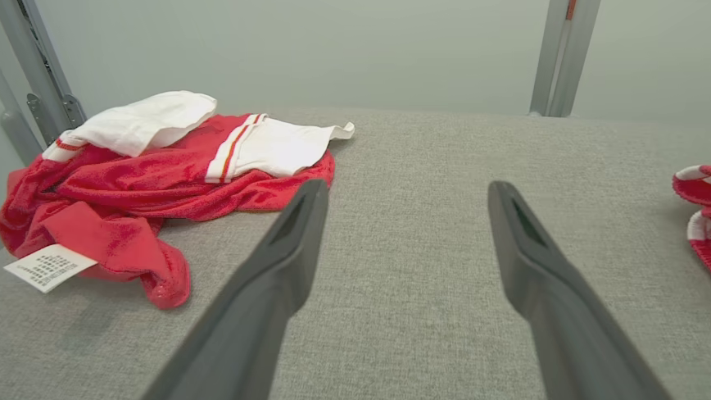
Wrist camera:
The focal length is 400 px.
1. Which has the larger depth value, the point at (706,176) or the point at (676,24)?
the point at (676,24)
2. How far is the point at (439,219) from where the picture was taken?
around 29.1 cm
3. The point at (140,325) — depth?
around 24.9 cm
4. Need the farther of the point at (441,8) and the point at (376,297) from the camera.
the point at (441,8)
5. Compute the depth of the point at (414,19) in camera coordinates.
around 68.0 cm
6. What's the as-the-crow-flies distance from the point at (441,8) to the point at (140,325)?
around 63.8 cm
